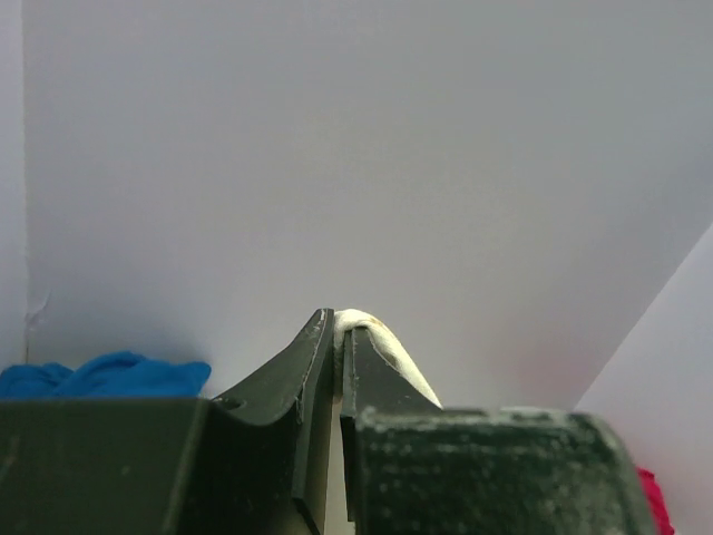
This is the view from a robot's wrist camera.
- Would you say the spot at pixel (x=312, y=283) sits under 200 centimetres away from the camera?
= yep
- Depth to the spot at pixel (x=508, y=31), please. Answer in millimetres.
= 613
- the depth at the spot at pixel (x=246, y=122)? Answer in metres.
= 0.618
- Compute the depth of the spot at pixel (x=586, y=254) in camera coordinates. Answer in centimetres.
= 85.2
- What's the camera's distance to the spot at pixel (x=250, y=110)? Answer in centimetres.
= 61.1
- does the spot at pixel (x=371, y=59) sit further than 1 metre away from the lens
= nope
